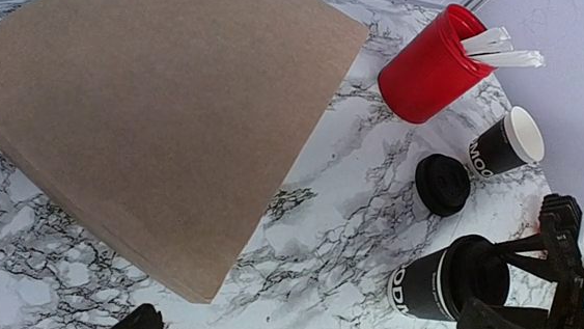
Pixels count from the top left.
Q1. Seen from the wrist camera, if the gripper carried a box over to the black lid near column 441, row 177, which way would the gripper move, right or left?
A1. right

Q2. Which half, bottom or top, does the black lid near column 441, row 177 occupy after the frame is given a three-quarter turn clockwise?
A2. top

